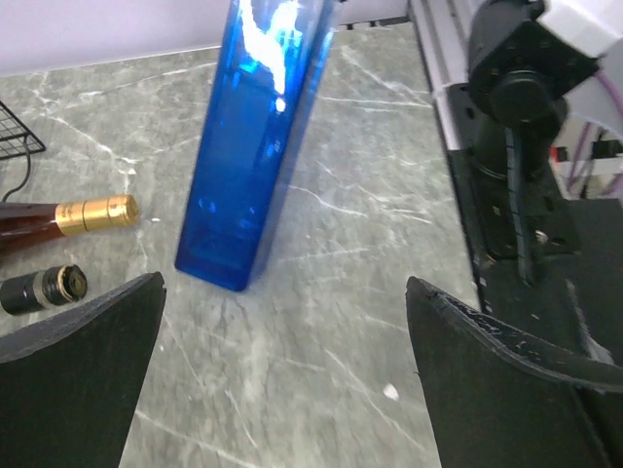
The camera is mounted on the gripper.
Question: Give me the range from the camera to the surface at 517,438. Reply in plain English.
Answer: 7cm.

Question: Who's farther from the camera here, the surface at 333,74 or the surface at 315,27? Reply in plain English.
Answer: It would be the surface at 333,74.

Question: Which one is closer to the lens, the surface at 70,93 or the surface at 316,379, in this image? Reply in plain English.
Answer: I'd say the surface at 316,379.

